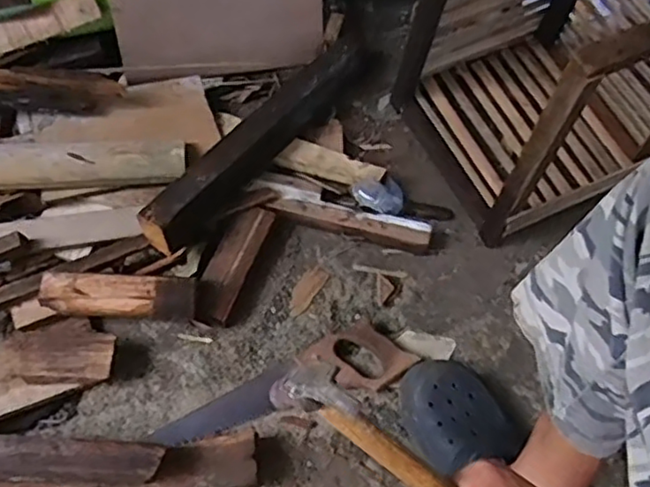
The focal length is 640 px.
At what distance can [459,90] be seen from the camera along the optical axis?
103.3cm

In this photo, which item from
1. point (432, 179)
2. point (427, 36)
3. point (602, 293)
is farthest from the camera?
point (432, 179)

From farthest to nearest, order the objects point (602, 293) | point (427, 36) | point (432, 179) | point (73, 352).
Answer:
1. point (432, 179)
2. point (427, 36)
3. point (73, 352)
4. point (602, 293)

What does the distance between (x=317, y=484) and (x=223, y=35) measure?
69.5 centimetres

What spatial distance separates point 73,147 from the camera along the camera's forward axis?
0.902m

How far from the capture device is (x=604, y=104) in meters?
1.006

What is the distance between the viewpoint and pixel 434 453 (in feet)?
2.516

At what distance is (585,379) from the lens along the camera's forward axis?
1.900 ft

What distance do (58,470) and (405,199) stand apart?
58.4 centimetres

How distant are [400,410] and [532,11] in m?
0.665

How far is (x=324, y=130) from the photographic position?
1.016m

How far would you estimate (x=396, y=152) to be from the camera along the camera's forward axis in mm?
1023

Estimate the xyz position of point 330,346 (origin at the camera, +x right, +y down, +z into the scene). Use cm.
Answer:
(0.8, 13.8, 86.4)

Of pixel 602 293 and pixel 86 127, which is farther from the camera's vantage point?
pixel 86 127

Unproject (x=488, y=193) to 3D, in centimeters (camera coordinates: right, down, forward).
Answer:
(24.4, -7.4, 95.8)

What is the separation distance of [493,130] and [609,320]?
1.729ft

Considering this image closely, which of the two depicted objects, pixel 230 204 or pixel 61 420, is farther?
pixel 230 204

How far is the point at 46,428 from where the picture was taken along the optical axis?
852mm

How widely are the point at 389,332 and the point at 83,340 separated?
408mm

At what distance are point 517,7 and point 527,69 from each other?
103 mm

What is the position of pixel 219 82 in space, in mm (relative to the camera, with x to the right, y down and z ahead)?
(-174, -266, 1062)

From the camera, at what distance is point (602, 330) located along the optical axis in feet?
1.808
